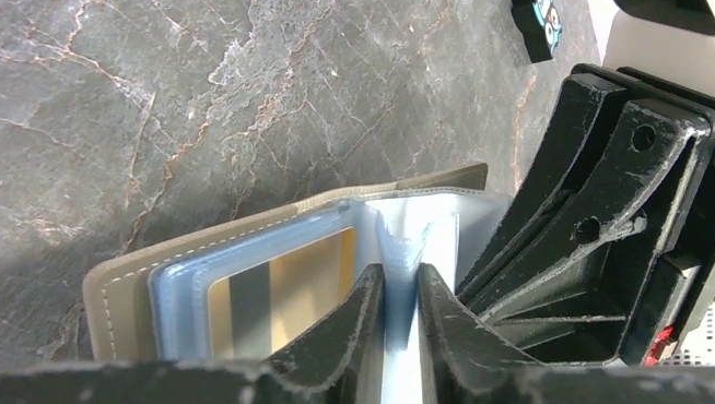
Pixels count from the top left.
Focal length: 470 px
Q: Pixel (347, 45): less than 9cm from camera?
A: No
Q: What distance separates pixel (144, 288) from the camera? Give it in cm.
A: Around 12.0cm.
Q: Calculate the distance from pixel (26, 330) to pixel (144, 288). Give it in cm.
A: Approximately 3.2cm.
Q: Work out how far pixel (484, 101) is from the camera's viewpoint. Give it in cm.
A: Close to 32.2cm.
Q: What's the camera depth reading for the gold credit card @ (286, 296)? Give it in cm.
A: Roughly 13.9cm.
Q: depth of pixel (101, 210)
Give it in cm.
A: Around 13.9cm.
